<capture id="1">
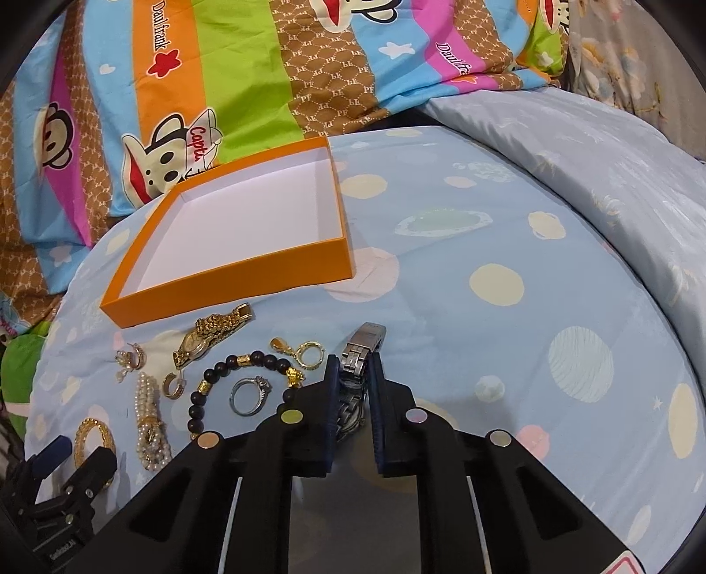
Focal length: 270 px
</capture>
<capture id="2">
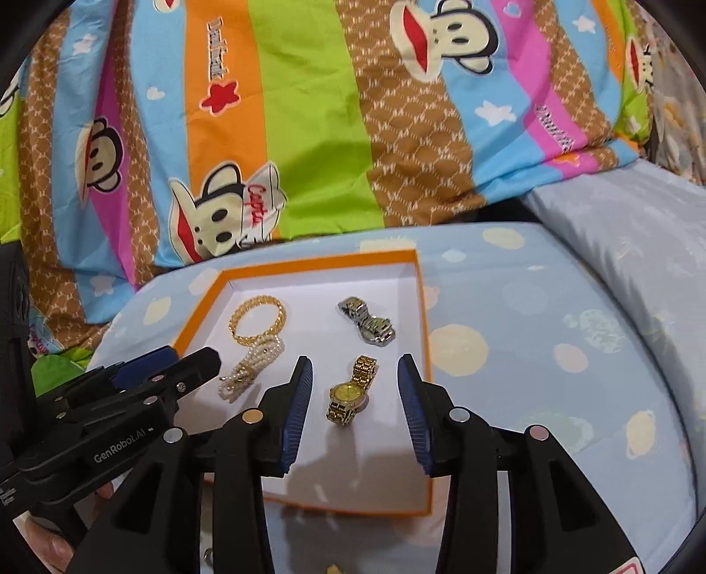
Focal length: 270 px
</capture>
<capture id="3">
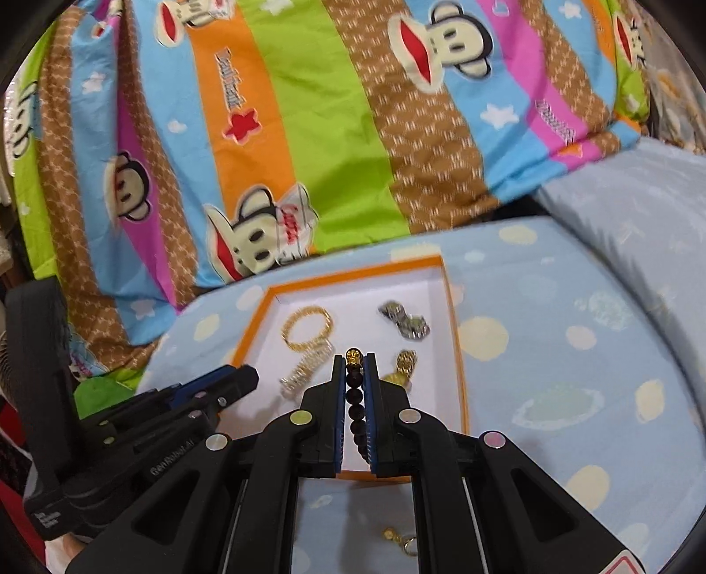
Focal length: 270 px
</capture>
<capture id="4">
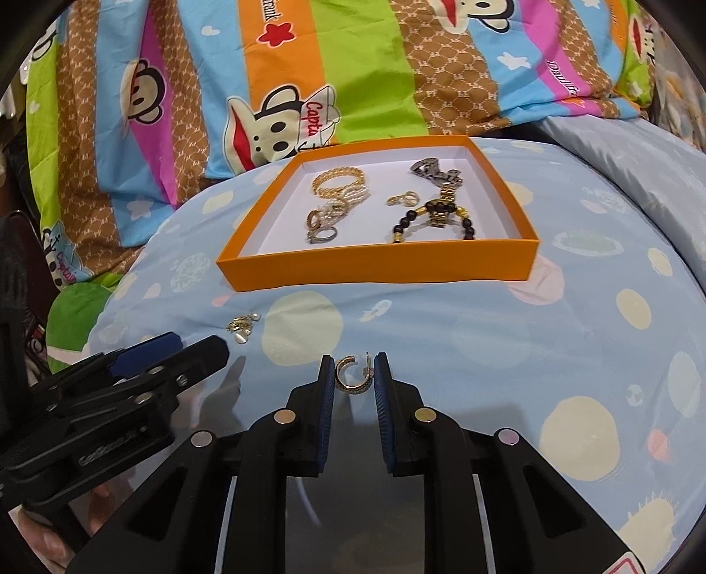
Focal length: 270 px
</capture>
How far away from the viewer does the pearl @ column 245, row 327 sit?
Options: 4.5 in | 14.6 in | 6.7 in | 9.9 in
6.7 in
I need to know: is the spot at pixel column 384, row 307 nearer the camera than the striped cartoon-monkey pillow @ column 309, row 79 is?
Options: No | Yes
Yes
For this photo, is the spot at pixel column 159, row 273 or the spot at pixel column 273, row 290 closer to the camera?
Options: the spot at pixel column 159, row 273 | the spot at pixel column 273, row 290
the spot at pixel column 273, row 290
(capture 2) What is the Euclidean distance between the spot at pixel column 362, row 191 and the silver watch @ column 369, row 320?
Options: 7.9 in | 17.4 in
7.9 in
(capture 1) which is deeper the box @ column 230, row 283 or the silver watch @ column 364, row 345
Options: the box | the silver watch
the box
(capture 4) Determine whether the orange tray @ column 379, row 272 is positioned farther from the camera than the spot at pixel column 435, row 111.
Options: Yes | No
No
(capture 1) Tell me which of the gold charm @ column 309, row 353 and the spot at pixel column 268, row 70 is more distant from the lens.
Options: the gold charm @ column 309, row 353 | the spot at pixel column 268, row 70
the spot at pixel column 268, row 70
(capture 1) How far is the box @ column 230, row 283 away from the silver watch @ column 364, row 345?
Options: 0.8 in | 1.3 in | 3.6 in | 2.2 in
3.6 in
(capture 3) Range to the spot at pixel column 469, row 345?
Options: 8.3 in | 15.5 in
8.3 in
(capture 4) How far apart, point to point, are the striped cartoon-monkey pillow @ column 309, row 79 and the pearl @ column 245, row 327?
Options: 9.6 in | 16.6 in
16.6 in
